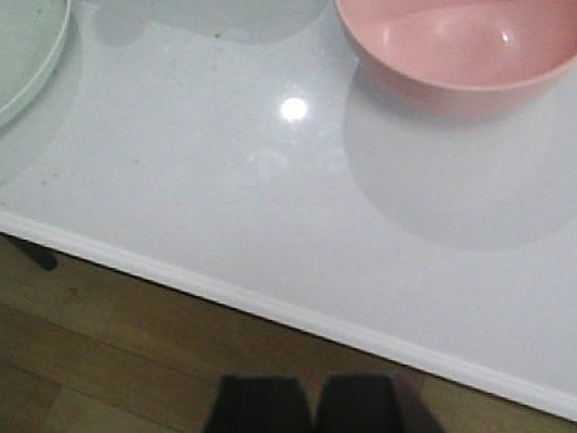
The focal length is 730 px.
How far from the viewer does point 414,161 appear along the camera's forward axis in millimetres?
380

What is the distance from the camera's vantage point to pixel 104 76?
41.4 cm

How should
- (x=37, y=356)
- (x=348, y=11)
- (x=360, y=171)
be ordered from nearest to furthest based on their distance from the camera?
(x=348, y=11)
(x=360, y=171)
(x=37, y=356)

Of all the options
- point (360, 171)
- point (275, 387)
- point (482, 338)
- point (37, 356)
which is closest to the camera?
point (275, 387)

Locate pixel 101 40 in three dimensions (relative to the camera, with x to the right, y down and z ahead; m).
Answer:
(-0.107, -0.100, 0.425)

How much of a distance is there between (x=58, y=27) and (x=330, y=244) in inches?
8.01

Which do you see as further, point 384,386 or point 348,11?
point 348,11

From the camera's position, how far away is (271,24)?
0.425 metres

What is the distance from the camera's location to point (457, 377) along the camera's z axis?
328mm

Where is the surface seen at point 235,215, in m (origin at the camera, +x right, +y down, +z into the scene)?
(-0.027, -0.001, 0.371)

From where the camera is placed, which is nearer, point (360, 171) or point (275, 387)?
point (275, 387)

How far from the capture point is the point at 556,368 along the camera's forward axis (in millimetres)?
324

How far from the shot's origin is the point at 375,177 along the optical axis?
0.377 meters

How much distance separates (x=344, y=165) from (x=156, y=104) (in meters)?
0.109

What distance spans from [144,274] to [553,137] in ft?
0.723

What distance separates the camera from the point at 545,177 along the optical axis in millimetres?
370

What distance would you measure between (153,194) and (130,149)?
0.031 metres

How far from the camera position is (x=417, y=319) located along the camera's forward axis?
341 millimetres

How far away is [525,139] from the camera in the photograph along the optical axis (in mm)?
380

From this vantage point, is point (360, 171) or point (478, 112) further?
point (360, 171)

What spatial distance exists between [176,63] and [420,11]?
0.137 m

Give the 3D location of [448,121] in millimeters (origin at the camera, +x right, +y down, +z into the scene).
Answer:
(85, -50, 389)

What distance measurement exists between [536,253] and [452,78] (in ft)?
0.332
